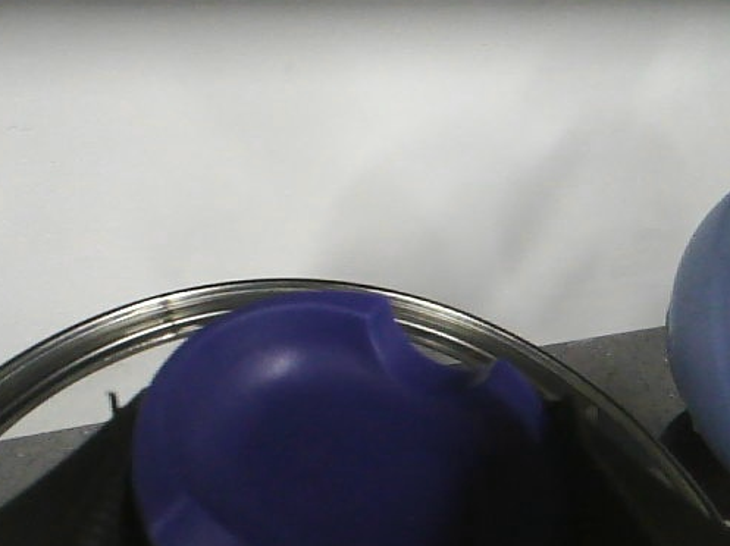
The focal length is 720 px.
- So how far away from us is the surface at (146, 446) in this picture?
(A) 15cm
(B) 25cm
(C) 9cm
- (C)
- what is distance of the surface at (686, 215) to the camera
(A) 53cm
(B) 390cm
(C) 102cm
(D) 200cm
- (A)
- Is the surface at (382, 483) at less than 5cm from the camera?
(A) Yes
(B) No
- (B)
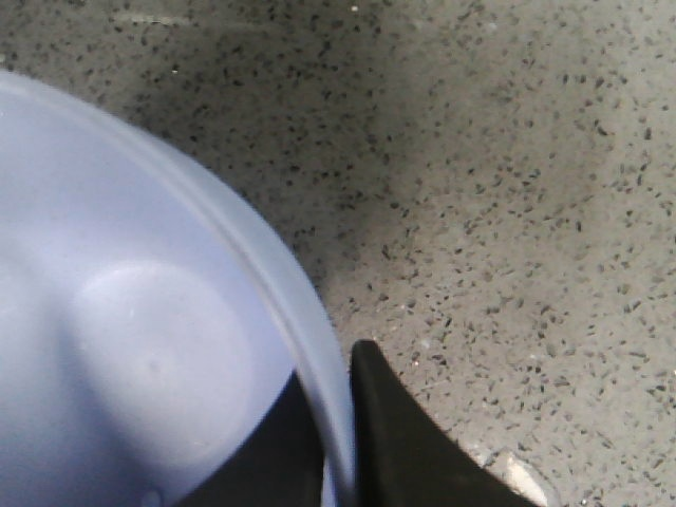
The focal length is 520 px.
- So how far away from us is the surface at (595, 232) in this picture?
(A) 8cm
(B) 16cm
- (B)
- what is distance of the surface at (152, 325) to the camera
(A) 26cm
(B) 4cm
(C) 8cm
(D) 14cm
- (D)
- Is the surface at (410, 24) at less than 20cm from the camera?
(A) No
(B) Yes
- (B)
